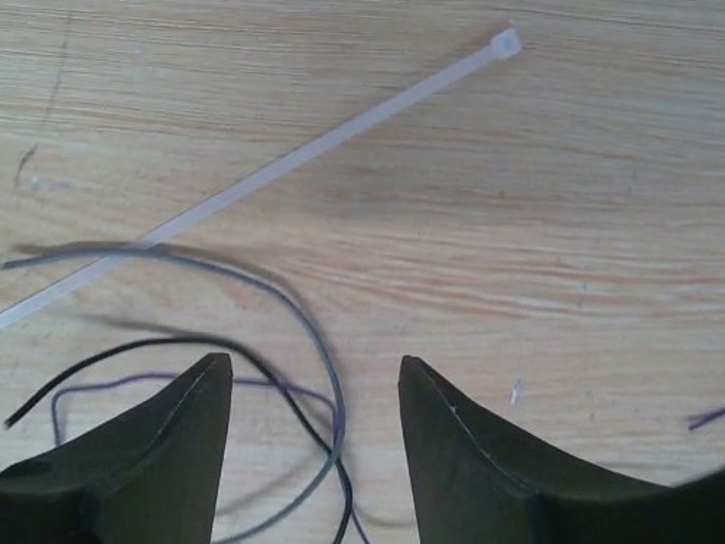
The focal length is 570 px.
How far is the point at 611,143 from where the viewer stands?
20.1cm

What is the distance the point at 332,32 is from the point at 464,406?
0.438 feet

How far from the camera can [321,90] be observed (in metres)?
0.190

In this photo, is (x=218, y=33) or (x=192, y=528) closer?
(x=192, y=528)

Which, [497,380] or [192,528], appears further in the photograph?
[497,380]

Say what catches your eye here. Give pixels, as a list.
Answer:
- zip tie (205, 211)
- wires (331, 373)

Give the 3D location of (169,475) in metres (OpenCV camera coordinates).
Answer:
(-0.031, 0.032, 0.087)

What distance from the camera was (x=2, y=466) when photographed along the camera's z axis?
206mm

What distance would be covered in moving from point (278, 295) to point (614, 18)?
0.146 metres

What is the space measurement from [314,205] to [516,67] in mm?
81

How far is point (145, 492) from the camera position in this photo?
0.075 metres

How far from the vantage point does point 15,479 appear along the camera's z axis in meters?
0.063

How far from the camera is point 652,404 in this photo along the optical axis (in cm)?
22.2

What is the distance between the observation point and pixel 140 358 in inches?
7.97

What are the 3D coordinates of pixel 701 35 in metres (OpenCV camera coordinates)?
(0.112, -0.078, 0.197)

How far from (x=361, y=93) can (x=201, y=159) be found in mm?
58

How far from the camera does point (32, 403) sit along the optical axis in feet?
0.663

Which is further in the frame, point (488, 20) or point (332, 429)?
point (332, 429)
